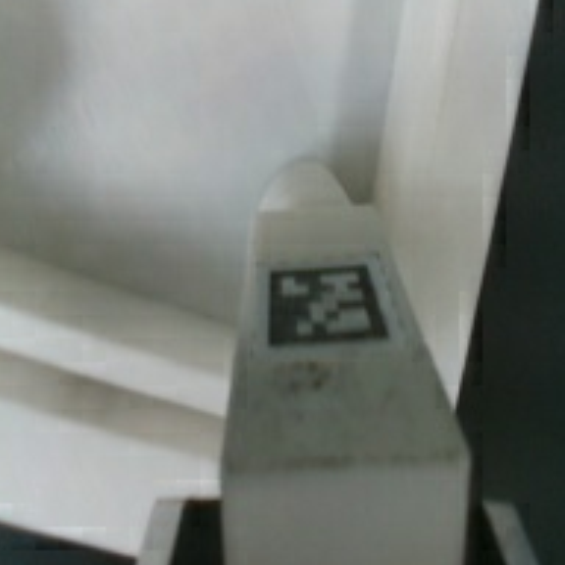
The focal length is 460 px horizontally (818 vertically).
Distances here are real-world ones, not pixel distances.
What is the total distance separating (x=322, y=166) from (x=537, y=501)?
11.1 cm

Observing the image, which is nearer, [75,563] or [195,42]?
[195,42]

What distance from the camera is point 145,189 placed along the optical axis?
146mm

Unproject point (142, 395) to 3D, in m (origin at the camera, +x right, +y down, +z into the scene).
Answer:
(-0.039, 0.018, 0.132)

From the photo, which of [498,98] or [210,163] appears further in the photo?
[210,163]

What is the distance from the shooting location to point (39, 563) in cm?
16.5

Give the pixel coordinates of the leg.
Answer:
(333,375)

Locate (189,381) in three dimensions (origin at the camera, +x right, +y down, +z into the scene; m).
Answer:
(-0.025, 0.015, 0.129)

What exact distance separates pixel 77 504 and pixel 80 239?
0.04m

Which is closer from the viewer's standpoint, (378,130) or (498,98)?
(498,98)

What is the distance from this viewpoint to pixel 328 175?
0.14m

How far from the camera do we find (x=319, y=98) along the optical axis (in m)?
0.14

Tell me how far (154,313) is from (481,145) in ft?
0.33

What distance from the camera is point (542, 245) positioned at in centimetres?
15.6

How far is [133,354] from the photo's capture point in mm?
128

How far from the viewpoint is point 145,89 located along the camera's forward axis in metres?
0.14

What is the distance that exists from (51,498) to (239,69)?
0.09 metres

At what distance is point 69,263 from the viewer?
148 mm
